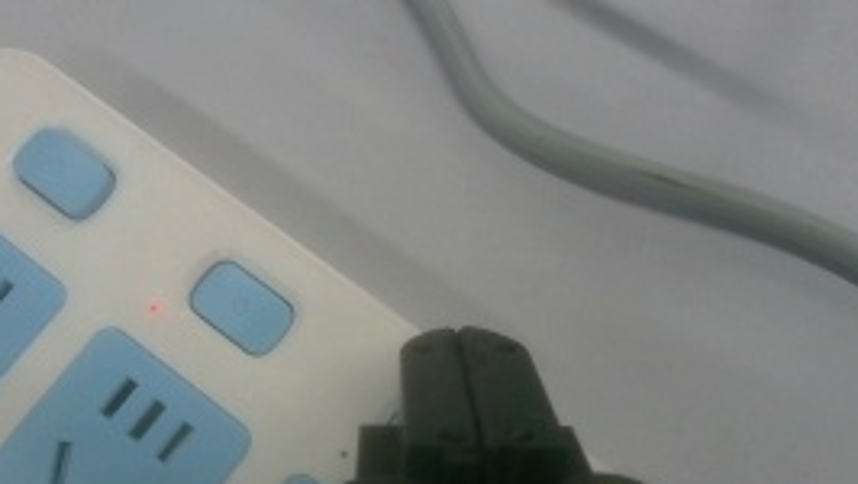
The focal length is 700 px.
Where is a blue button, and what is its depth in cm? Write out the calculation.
Location: (62, 169)
Endpoints: (44, 198), (86, 146)
Size in the image = sqrt((86 - 44)^2 + (198 - 146)^2) = 67 px
Physical size ≈ 1.2 cm
Depth = focal length * physical size / size in the image = 700 * 1.2 / 67 = 12.5 cm
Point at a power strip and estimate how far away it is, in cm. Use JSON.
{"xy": [75, 330], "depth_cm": 12.2}
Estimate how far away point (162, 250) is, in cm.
12.5
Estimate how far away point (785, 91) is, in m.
0.166
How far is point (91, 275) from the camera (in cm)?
12.4
